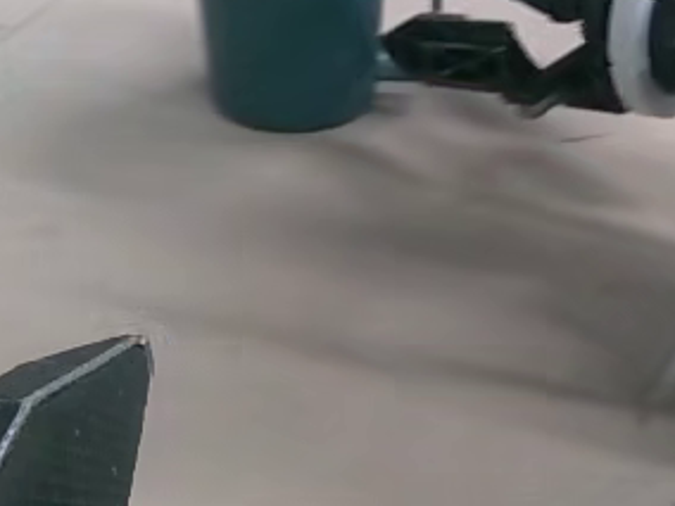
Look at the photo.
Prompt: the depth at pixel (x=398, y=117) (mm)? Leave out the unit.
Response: 407

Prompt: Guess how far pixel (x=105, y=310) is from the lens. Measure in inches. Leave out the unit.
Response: 11.7

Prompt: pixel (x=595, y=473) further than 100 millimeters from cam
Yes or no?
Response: Yes.

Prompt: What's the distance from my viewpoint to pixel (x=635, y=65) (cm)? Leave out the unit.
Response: 31.3

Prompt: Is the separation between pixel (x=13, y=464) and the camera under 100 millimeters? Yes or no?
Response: Yes.

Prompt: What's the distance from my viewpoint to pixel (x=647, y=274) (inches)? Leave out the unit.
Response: 12.4

